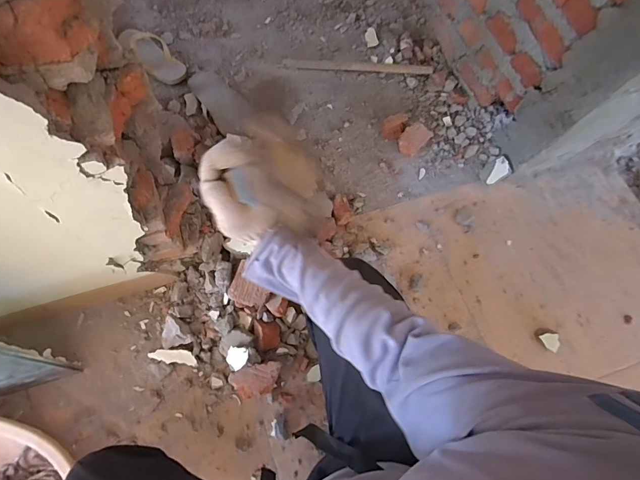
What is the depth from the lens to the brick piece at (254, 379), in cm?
71.6
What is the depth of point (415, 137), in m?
0.889
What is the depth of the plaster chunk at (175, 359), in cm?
73.8
